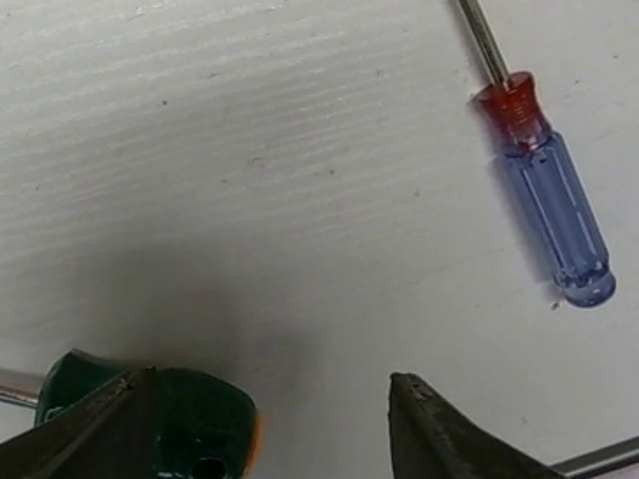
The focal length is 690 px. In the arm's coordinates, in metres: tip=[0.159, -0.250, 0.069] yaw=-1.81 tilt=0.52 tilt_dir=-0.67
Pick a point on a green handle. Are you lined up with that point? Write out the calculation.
Green handle: at (208, 418)
Going straight down, the gripper lands at: (231, 291)
Error right in the image ≈ -0.011 m
Error up in the image ≈ -0.026 m
Image right, in the arm's axes = (cos(yaw), sin(yaw)) = (cos(-1.81), sin(-1.81)) = (-0.237, -0.972)
Image up, in the arm's axes = (-sin(yaw), cos(yaw)) = (0.972, -0.237)
Move = error right * image right + error up * image up = -0.011 * (-0.237, -0.972) + (-0.026) * (0.972, -0.237) = (-0.023, 0.017) m
Target = tip + move = (0.159, -0.250) + (-0.023, 0.017) = (0.136, -0.233) m
Length of the move = sqrt((-0.023)^2 + 0.017^2) = 0.029 m
Lined up (within 0.02 m)? 0.029 >= 0.02, so no
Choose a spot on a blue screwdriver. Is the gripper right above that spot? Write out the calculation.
Blue screwdriver: at (543, 179)
Going straight down, the gripper lands at: (231, 291)
Error right in the image ≈ 0.085 m
Error up in the image ≈ 0.032 m
Image right, in the arm's axes = (cos(yaw), sin(yaw)) = (cos(-1.81), sin(-1.81)) = (-0.237, -0.972)
Image up, in the arm's axes = (-sin(yaw), cos(yaw)) = (0.972, -0.237)
Move = error right * image right + error up * image up = 0.085 * (-0.237, -0.972) + 0.032 * (0.972, -0.237) = (0.011, -0.090) m
Target = tip + move = (0.159, -0.250) + (0.011, -0.090) = (0.170, -0.340) m
Length of the move = sqrt(0.011^2 + (-0.090)^2) = 0.091 m
Lined up (within 0.02 m)? 0.091 >= 0.02, so no
